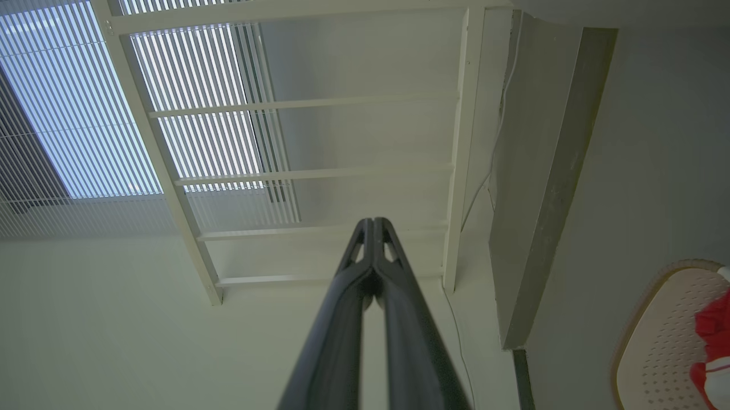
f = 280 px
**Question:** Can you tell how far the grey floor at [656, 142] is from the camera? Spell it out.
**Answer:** Eighteen inches

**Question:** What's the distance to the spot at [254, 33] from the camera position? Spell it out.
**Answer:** Thirty-one inches

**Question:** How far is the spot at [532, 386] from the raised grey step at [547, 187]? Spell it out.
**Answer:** Twenty-seven inches

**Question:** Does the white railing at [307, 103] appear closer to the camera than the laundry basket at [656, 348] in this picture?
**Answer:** Nope

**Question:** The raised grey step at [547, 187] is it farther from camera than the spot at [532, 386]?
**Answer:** Nope

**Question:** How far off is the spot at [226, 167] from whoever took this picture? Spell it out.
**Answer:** Thirty-eight inches

